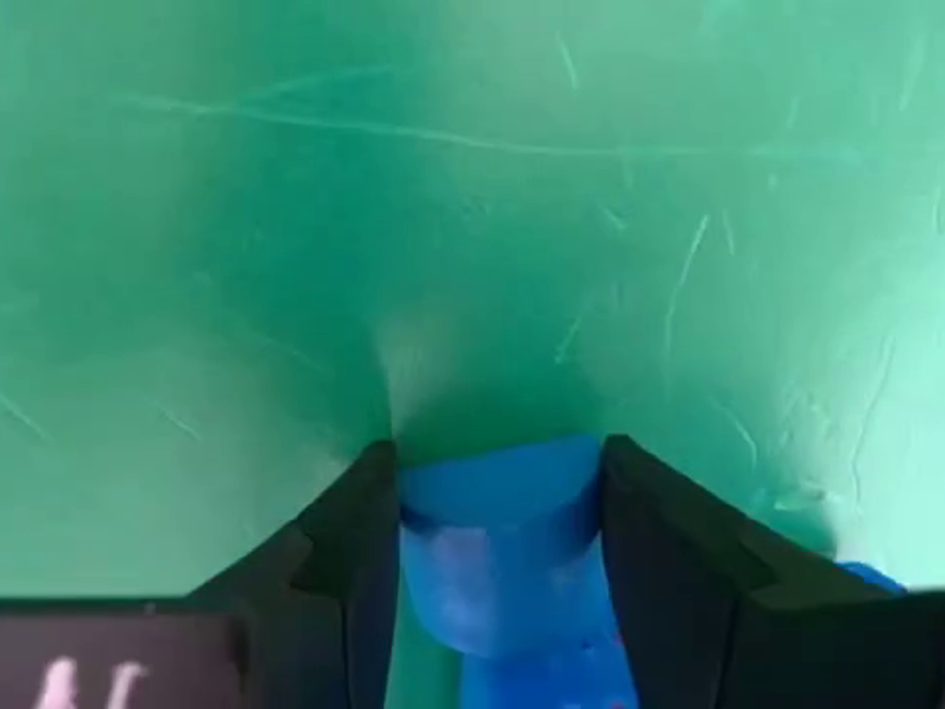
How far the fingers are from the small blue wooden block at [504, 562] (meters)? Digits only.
0.017
